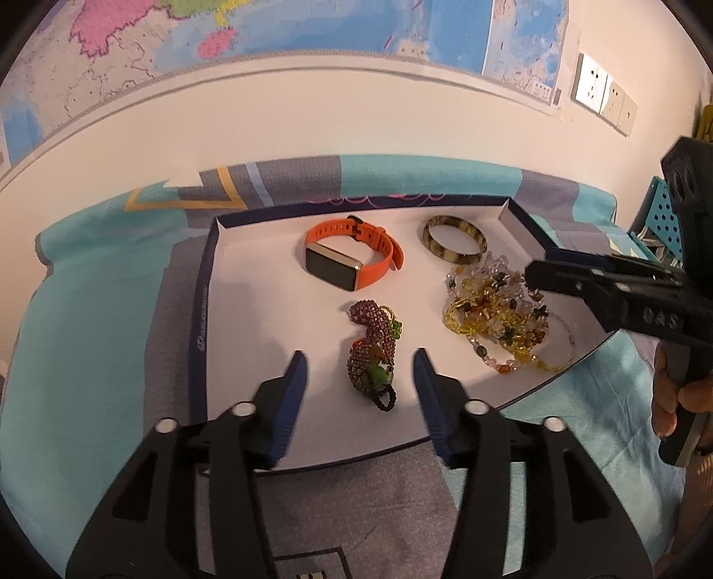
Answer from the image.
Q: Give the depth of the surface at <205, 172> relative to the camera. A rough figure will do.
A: 23 cm
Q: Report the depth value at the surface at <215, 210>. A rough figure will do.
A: 25 cm
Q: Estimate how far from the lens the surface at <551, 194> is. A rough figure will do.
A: 34 cm
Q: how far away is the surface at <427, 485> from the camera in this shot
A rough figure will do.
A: 11 cm
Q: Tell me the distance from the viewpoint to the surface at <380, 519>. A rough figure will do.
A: 10 cm
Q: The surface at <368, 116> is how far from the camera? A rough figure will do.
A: 24 cm
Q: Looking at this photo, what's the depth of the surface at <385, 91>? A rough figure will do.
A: 22 cm
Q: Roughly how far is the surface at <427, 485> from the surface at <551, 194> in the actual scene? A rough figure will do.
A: 43 cm
